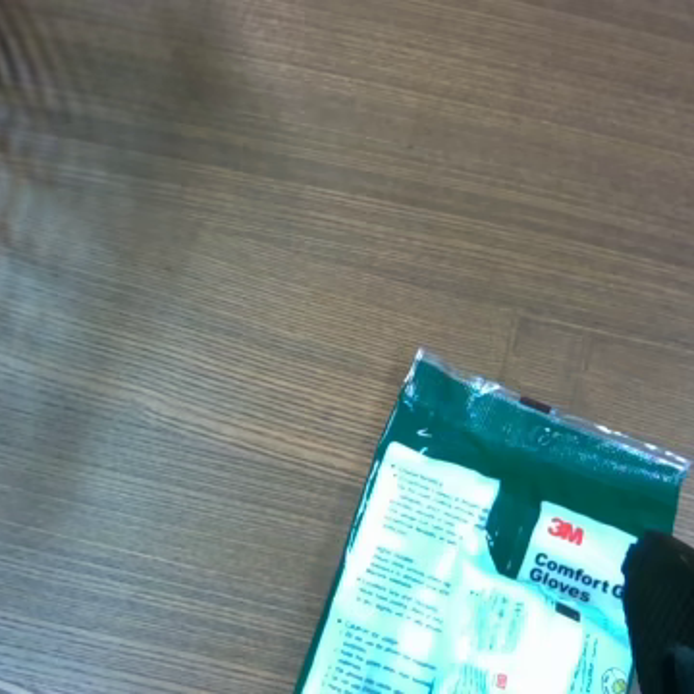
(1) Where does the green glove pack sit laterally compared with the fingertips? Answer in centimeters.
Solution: Right: 9.3 cm.
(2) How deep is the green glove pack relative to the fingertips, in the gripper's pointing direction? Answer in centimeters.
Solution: 14.8 cm.
